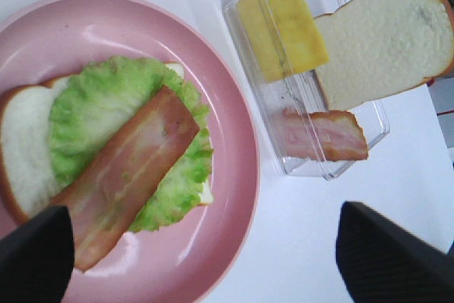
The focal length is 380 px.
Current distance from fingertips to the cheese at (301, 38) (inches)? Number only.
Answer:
8.9
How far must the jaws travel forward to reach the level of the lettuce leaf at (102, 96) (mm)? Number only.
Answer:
126
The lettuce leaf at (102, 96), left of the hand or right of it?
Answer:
left
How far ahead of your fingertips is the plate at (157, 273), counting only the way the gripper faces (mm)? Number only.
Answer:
109
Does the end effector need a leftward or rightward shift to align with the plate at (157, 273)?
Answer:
left
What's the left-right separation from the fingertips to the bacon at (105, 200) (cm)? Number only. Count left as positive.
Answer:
+5.5
